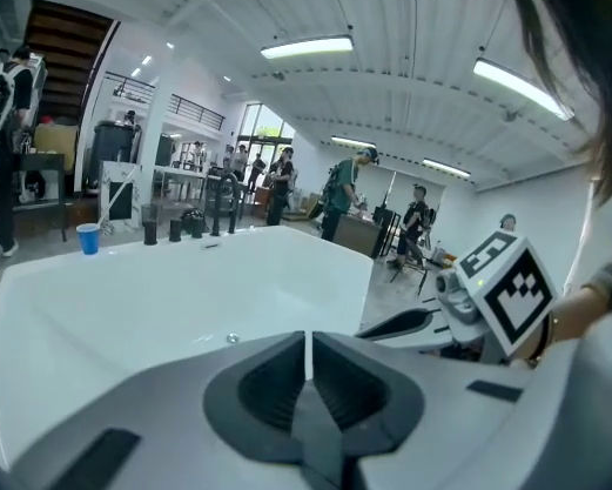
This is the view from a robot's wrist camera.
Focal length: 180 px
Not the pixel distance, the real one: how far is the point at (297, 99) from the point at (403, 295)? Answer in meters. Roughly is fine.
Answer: 4.1 m
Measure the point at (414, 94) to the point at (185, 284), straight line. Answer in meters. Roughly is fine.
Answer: 3.4 m
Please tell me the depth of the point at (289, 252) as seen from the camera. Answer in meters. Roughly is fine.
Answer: 1.3 m
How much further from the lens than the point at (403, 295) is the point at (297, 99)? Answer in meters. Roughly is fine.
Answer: 1.0 m
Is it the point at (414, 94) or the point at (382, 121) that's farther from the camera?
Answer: the point at (382, 121)
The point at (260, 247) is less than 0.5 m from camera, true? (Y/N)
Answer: N
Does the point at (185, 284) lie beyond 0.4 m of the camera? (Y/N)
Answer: Y
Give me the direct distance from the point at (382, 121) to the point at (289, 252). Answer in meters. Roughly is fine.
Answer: 3.6 m
